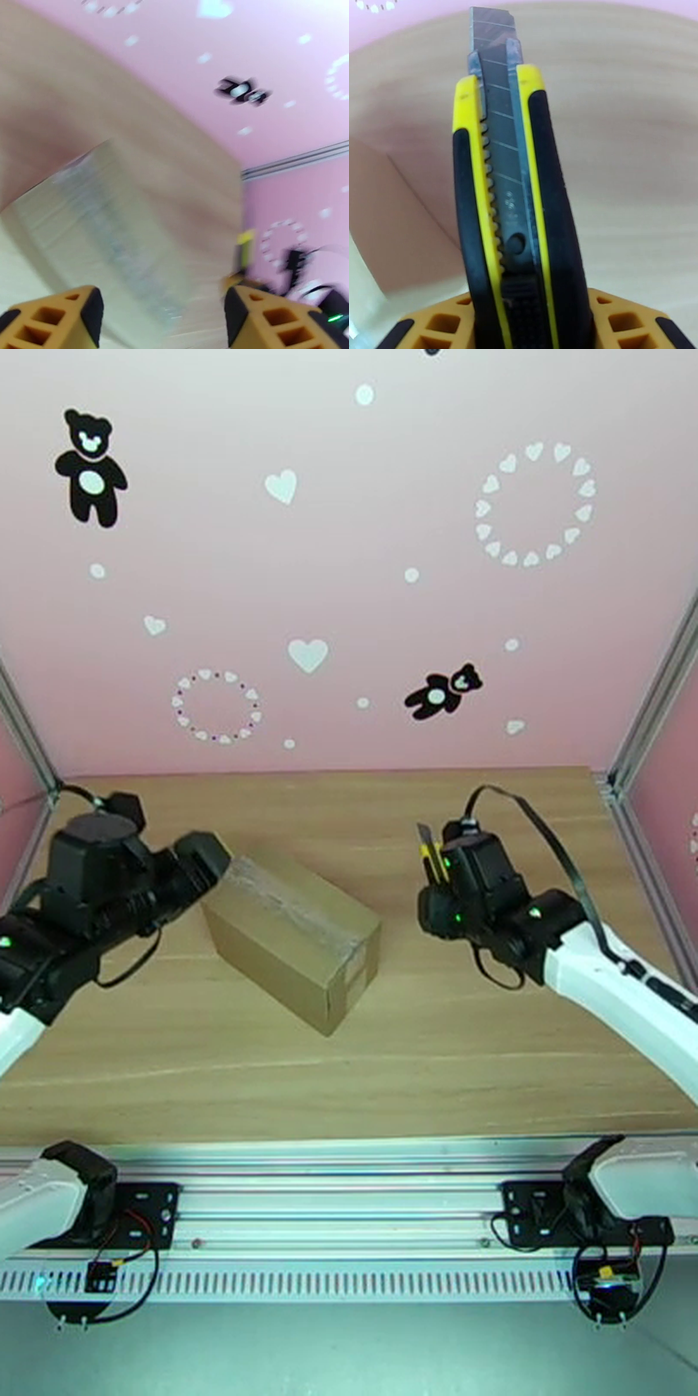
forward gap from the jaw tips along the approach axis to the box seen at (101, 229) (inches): 4.9
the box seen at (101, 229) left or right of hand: left
